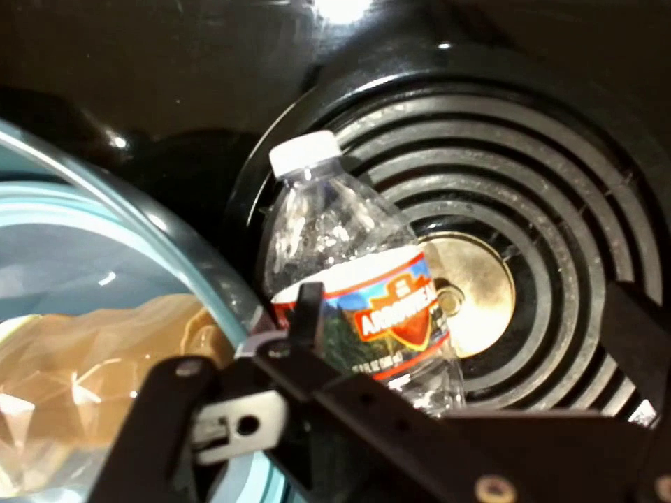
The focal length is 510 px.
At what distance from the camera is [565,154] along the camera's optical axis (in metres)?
0.229

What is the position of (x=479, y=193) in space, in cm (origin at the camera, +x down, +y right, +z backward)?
(-2.7, 6.9, -23.9)

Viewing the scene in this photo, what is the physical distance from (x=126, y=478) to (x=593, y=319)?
22.0 centimetres

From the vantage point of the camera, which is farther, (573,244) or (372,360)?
(573,244)

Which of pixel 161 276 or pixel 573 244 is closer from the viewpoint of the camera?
pixel 573 244

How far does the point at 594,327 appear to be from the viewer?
238mm

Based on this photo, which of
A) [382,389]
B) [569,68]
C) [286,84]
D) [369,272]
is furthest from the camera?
[286,84]

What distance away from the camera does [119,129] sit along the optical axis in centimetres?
28.1

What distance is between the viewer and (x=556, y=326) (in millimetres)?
244

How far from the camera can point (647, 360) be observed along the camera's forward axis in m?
0.130

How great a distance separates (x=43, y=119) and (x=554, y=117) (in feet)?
0.871

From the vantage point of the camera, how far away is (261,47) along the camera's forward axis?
25.6 centimetres

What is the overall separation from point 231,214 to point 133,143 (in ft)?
0.216

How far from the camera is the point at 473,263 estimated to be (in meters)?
0.245

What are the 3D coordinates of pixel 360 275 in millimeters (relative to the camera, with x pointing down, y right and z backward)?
(9, 9, -189)

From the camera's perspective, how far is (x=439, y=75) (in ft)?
0.776

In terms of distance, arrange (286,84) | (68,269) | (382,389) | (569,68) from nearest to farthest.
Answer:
(382,389) < (569,68) < (286,84) < (68,269)

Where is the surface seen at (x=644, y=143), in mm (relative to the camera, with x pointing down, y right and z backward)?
(-49, 140, -224)

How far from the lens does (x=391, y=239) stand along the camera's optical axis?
0.654ft

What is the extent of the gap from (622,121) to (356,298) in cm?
14.8

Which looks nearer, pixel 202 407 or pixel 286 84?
pixel 202 407

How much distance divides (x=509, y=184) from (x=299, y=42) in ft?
0.402
